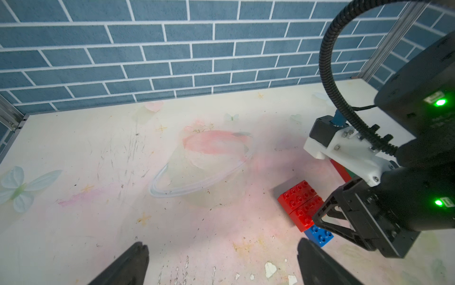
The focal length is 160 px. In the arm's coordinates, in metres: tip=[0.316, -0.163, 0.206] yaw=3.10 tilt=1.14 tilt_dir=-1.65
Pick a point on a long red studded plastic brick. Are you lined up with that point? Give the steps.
Long red studded plastic brick: pixel (301, 193)
Going straight down, the gripper lands at: (211, 270)
Gap right in the picture ≈ 0.157 m
Gap up in the picture ≈ 0.105 m
Picture right, in the arm's axes = (cos(yaw), sin(yaw)) = (cos(3.10), sin(3.10)) = (-0.999, 0.042)
Picture up, in the arm's axes = (-sin(yaw), cos(yaw)) = (-0.042, -0.999)
Move = gap right * picture right + gap up * picture up = 0.157 * (-0.999, 0.042) + 0.105 * (-0.042, -0.999) = (-0.161, -0.098) m
Target = tip + move = (0.316, -0.163) + (-0.161, -0.098) = (0.155, -0.261) m
Distance to move = sqrt((-0.161)^2 + (-0.098)^2) = 0.188 m
Lined up (within 0.02 m)? 0.188 >= 0.02, so no
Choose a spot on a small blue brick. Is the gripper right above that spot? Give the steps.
Small blue brick: pixel (320, 235)
Going straight down, the gripper lands at: (211, 270)
Gap right in the picture ≈ 0.177 m
Gap up in the picture ≈ 0.042 m
Picture right, in the arm's axes = (cos(yaw), sin(yaw)) = (cos(3.10), sin(3.10)) = (-0.999, 0.042)
Picture up, in the arm's axes = (-sin(yaw), cos(yaw)) = (-0.042, -0.999)
Move = gap right * picture right + gap up * picture up = 0.177 * (-0.999, 0.042) + 0.042 * (-0.042, -0.999) = (-0.179, -0.035) m
Target = tip + move = (0.316, -0.163) + (-0.179, -0.035) = (0.137, -0.198) m
Distance to move = sqrt((-0.179)^2 + (-0.035)^2) = 0.182 m
Lined up (within 0.02 m)? 0.182 >= 0.02, so no
